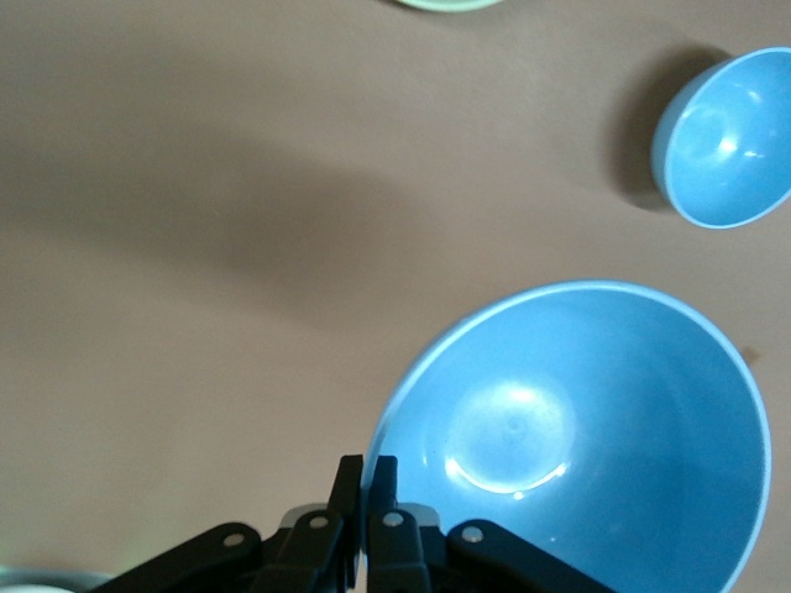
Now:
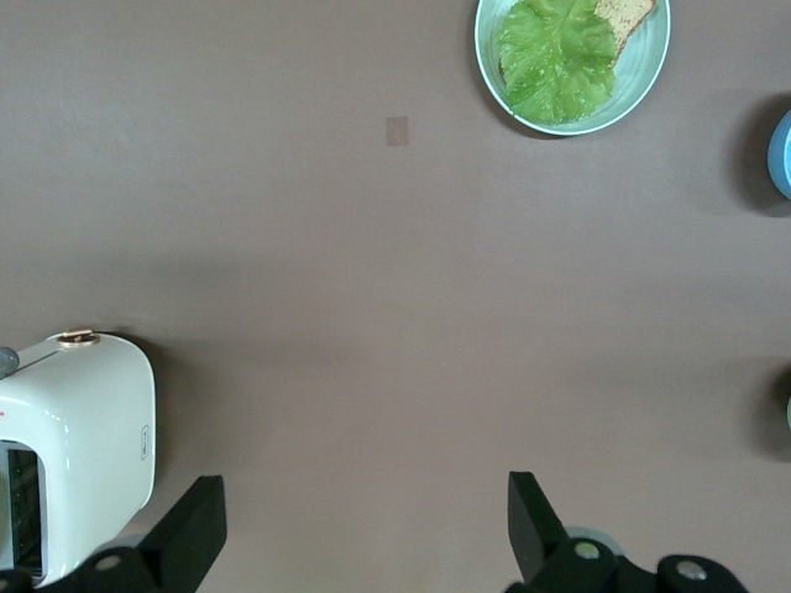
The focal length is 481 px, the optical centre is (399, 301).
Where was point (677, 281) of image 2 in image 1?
[509, 255]
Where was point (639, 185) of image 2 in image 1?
[496, 117]
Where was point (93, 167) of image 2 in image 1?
out of view
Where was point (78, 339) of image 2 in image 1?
out of view
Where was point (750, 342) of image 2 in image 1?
hidden
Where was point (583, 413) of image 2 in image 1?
[360, 385]
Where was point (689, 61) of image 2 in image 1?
out of view
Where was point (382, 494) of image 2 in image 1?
[82, 438]
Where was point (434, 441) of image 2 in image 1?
[160, 387]
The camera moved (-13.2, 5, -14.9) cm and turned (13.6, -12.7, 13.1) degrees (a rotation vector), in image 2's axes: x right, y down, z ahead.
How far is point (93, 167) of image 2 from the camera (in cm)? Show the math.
Same point in image 1: out of view, so can't triangulate
Estimated depth ≈ 52.2 cm
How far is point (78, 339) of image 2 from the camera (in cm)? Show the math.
Same point in image 1: out of view, so can't triangulate
Estimated depth ≈ 51.0 cm
